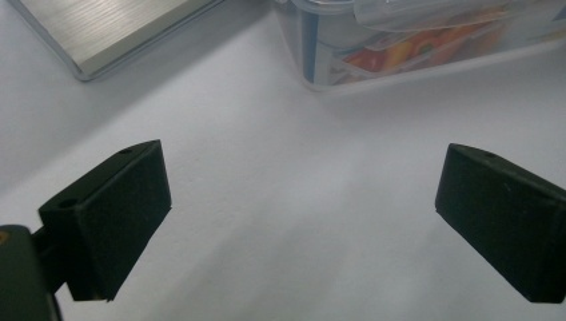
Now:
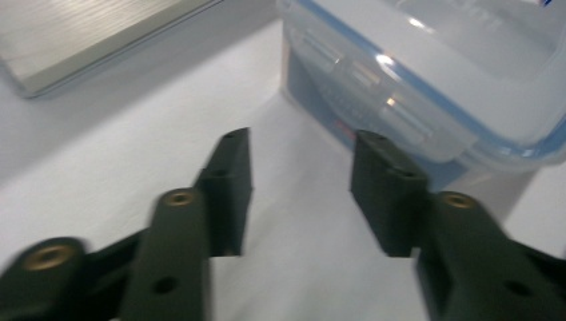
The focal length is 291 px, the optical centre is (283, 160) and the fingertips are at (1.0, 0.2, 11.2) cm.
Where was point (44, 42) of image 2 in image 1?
[96, 32]
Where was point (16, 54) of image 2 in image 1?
[74, 44]
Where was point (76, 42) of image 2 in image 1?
[121, 30]
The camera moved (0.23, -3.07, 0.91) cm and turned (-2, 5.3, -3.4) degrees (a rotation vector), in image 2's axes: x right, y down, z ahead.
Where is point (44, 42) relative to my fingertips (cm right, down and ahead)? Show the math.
Same point in image 1: (96, 32)
Lens distortion: small
With the camera's turn undone = (96, 32) rotated by (2, -5.3, 3.4) degrees = (61, -2)
Parallax in y = -2 - 42 = -44 px
Pixels from centre = -2 - 160 = -162 px
Depth = (focal length * move down - pixels from centre * move ahead) / parallax = (291 * (-3.07) - (-162) * 0.91) / (-44) = (-893.37 - (-147.42)) / (-44) = -745.95 / (-44) = 17.0 cm
Right of the camera ~ -14.1 cm
Down from the camera ~ -7.0 cm
Offset = (right, down, depth) - fingertips = (-14.1, -7.0, 17.0) - (1.0, 0.2, 11.2) = (-15.1, -7.2, 5.8) cm
If I closed now, would that point be between the fingertips? no
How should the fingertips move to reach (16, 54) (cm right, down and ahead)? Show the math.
Same point in image 1: (74, 44)
Lens distortion: small
With the camera's turn undone = (74, 44) rotated by (2, -5.3, 3.4) degrees = (35, 8)
Parallax in y = 8 - 54 = -46 px
Pixels from centre = 8 - 160 = -152 px
Depth = (focal length * move down - pixels from centre * move ahead) / parallax = (291 * (-3.07) - (-152) * 0.91) / (-46) = (-893.37 - (-138.32)) / (-46) = -755.05 / (-46) = 16.4 cm
Right of the camera ~ -15.2 cm
Down from the camera ~ -6.1 cm
Offset = (right, down, depth) - fingertips = (-15.2, -6.1, 16.4) - (1.0, 0.2, 11.2) = (-16.2, -6.3, 5.2) cm
If I closed now, would that point be between the fingertips? no
